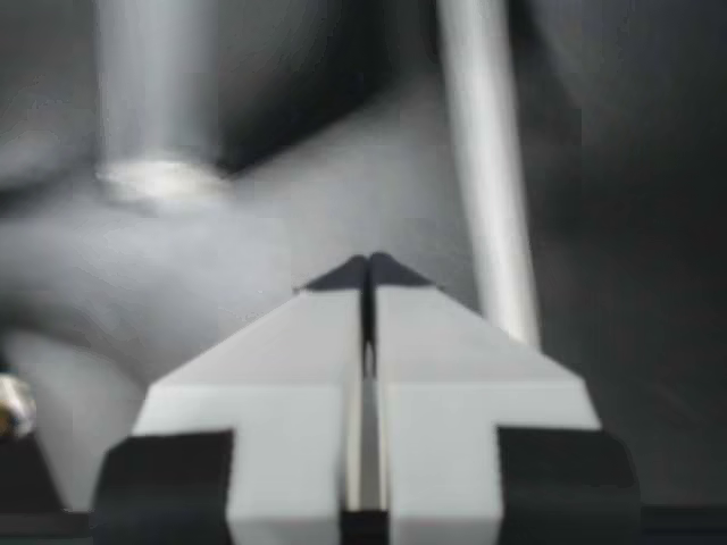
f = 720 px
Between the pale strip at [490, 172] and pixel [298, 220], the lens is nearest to the pale strip at [490, 172].
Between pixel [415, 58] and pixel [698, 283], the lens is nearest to pixel [698, 283].
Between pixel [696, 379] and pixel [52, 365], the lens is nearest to pixel [696, 379].
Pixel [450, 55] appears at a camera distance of 17 cm.
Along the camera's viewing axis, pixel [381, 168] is 19 cm out.
